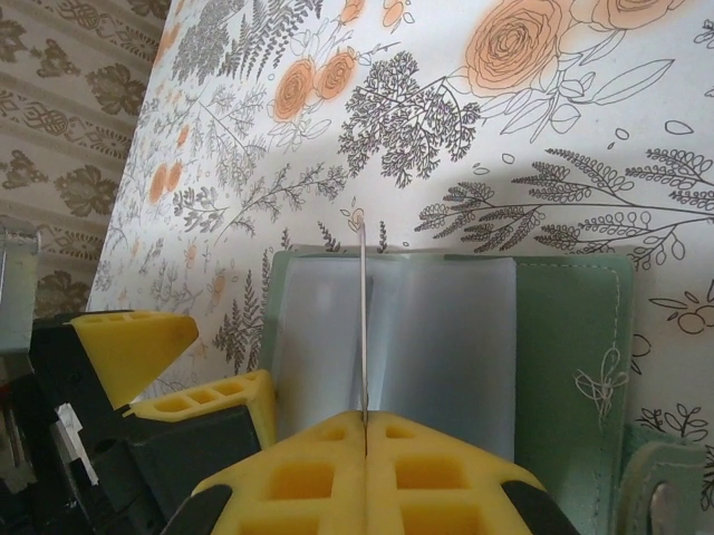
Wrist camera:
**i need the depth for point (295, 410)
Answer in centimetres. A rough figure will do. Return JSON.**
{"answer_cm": 18}

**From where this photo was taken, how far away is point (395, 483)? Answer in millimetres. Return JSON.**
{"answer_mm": 64}

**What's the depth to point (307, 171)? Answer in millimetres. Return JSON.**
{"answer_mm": 234}

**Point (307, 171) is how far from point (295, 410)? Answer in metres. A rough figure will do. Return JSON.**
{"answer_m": 0.12}

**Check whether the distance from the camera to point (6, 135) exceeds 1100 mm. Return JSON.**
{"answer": false}

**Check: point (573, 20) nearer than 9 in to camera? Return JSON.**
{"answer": true}

